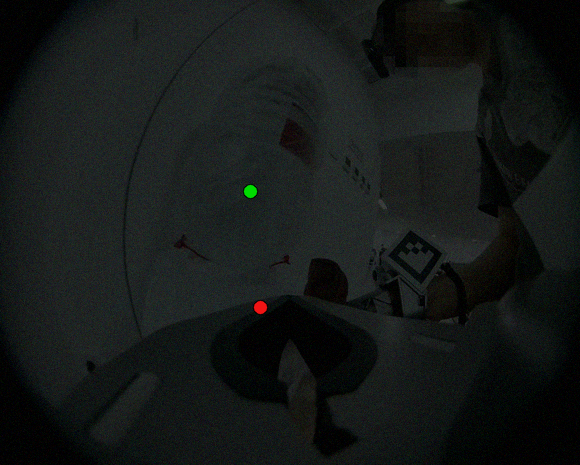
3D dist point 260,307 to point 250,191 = 13.3 centimeters.
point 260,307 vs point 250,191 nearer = Point 260,307.
